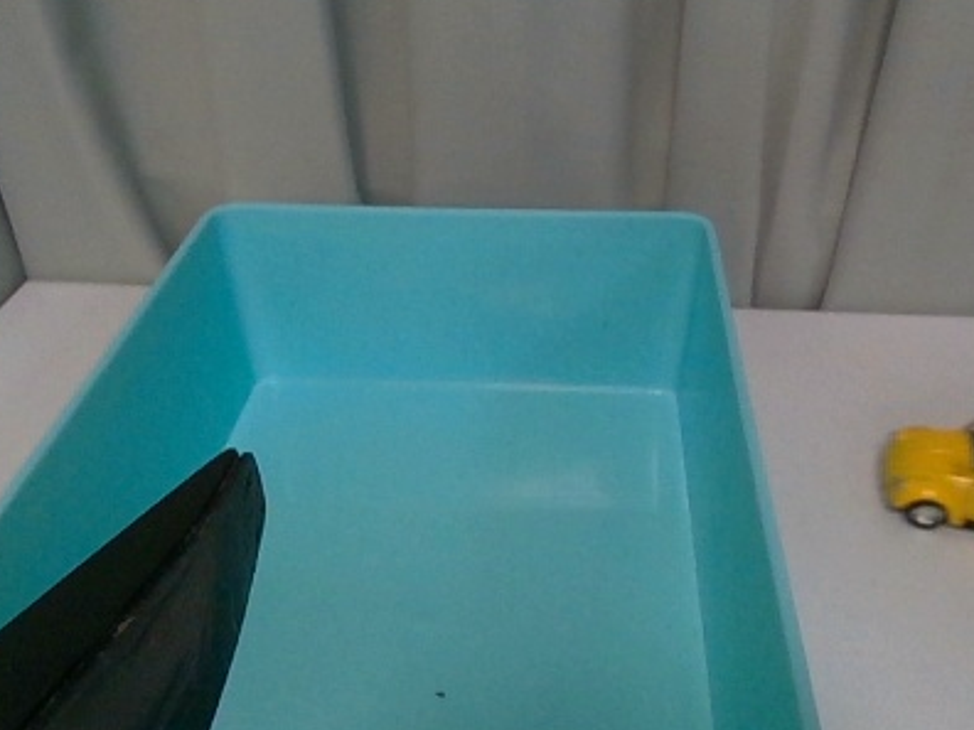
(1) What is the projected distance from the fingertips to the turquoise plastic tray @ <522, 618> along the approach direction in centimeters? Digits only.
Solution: 18.6
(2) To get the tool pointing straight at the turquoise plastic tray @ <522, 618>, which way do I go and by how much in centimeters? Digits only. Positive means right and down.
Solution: [-2.0, 25.0]
